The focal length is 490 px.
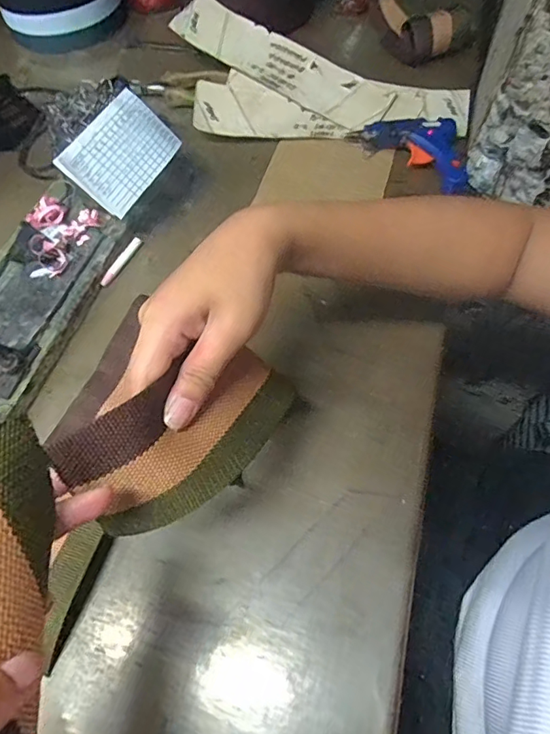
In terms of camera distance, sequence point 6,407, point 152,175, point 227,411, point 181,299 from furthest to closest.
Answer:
point 152,175
point 6,407
point 227,411
point 181,299

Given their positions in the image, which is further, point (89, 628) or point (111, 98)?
point (111, 98)

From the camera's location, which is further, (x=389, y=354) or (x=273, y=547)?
(x=389, y=354)

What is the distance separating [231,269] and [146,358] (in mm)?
61

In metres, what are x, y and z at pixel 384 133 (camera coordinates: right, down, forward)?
(0.121, -0.258, 0.516)

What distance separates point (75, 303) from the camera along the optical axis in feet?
1.49

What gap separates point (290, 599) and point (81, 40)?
756 millimetres

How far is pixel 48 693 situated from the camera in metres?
0.34

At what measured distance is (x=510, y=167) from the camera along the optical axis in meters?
0.46

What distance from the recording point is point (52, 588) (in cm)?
35.4

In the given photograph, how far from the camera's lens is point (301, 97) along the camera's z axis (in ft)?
1.83

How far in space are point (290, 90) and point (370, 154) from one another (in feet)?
0.44

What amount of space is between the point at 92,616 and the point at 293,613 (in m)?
0.14

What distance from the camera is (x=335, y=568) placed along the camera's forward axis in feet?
1.19

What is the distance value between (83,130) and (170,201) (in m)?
0.12

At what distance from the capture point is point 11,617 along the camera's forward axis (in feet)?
0.58

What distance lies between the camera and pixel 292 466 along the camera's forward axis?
1.282 ft

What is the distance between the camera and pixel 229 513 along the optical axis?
0.38 meters

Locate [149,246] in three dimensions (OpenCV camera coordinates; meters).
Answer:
(-0.128, -0.125, 0.494)

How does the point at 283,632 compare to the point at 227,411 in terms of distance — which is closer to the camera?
the point at 227,411

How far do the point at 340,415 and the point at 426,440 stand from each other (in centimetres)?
6.9

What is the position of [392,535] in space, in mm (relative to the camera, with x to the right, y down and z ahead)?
(84, 118, 366)

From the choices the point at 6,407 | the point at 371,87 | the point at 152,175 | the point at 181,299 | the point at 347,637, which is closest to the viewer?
the point at 181,299
